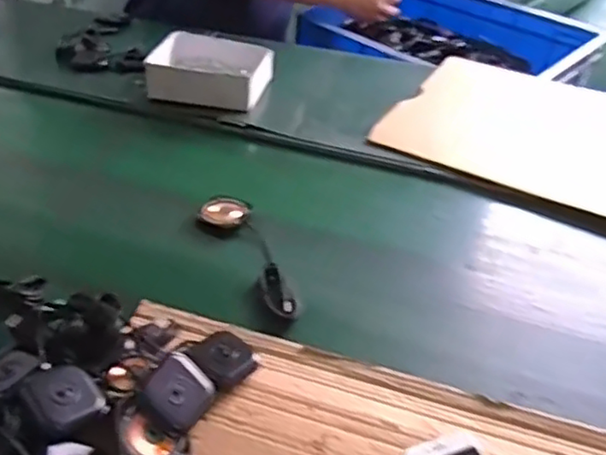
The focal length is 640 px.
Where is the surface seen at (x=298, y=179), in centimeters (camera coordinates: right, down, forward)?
(-0.9, -6.4, 83.6)

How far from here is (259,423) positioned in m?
0.55

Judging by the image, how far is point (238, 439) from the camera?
21.30 inches

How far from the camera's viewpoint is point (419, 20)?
155.2 centimetres

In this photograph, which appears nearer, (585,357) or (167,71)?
(585,357)

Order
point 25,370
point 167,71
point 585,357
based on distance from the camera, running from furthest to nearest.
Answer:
point 167,71 → point 585,357 → point 25,370

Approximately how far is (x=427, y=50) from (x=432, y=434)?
1.06 m

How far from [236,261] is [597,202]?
471 mm

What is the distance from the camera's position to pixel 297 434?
1.810 ft

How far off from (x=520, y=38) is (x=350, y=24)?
38.2 cm

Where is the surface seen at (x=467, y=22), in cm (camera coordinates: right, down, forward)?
(38.0, -48.6, 152.9)

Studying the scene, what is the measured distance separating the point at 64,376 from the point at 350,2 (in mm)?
1096

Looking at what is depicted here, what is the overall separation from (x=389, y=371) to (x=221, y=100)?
1.663 feet

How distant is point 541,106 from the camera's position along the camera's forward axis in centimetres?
106.5

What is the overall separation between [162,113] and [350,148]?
0.29m

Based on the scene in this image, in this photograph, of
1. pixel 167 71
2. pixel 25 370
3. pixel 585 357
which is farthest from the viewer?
pixel 167 71

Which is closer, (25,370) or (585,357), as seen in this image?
(25,370)

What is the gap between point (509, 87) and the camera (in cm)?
109.9

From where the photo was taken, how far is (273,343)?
63.3 centimetres

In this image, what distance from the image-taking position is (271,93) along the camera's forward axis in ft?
3.34

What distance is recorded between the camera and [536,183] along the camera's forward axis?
2.911 ft

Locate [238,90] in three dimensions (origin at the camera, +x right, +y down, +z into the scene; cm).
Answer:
(-9.9, -20.7, 94.6)

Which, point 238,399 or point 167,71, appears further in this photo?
point 167,71
